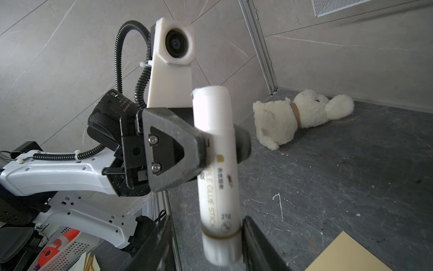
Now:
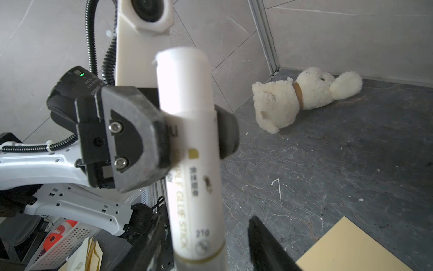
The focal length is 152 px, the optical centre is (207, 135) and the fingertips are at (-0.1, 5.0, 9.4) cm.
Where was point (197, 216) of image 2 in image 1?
[222, 203]
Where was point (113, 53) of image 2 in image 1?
[145, 79]
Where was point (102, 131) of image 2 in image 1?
[141, 143]
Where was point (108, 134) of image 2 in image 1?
[147, 145]
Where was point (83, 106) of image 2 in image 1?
[125, 123]
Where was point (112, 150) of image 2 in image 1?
[149, 158]
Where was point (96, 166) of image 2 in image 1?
[133, 170]
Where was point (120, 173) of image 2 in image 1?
[157, 175]
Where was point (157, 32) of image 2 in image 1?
[182, 65]
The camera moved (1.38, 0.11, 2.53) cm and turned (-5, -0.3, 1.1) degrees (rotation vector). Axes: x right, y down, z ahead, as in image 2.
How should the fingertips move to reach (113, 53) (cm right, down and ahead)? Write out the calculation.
Same point in image 1: (145, 79)
Lens distortion: small
Without the rotation = (145, 79) rotated by (5, 0.3, -1.1) degrees = (142, 65)
Parallax in x = 142 − 113 = 29 px
Pixels from centre = 142 − 207 = -65 px
Depth = (focal length × move right − pixels from centre × move ahead) ÷ parallax = (152 × 1.38 − (-65) × 2.53) ÷ 29 = (209.76 − (-164.45)) ÷ 29 = 374.21 ÷ 29 = 12.9 cm
Right of the camera ≈ -7.9 cm
Down from the camera ≈ -6.6 cm
From the fingertips = (right, down, depth) − fingertips = (-7.9, -6.6, 12.9) − (-0.1, 5.0, 9.4) = (-7.8, -11.6, 3.5) cm
Between the fingers? no
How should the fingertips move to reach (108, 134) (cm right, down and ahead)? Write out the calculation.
Same point in image 1: (147, 145)
Lens distortion: small
Without the rotation = (147, 145) rotated by (5, 0.3, -1.1) degrees = (148, 133)
Parallax in x = 148 − 108 = 40 px
Pixels from centre = 148 − 207 = -59 px
Depth = (focal length × move right − pixels from centre × move ahead) ÷ parallax = (152 × 1.38 − (-59) × 2.53) ÷ 40 = (209.76 − (-149.27)) ÷ 40 = 359.03 ÷ 40 = 9.0 cm
Right of the camera = (x − centre x) × depth ÷ focal length = (108 − 207) × 9.0 ÷ 152 = -5.9 cm
Down from the camera = (y − centre y) × depth ÷ focal length = (134 − 135) × 9.0 ÷ 152 = -0.1 cm
From the fingertips = (right, down, depth) − fingertips = (-5.9, -0.1, 9.0) − (-0.1, 5.0, 9.4) = (-5.8, -5.1, -0.4) cm
Between the fingers? no
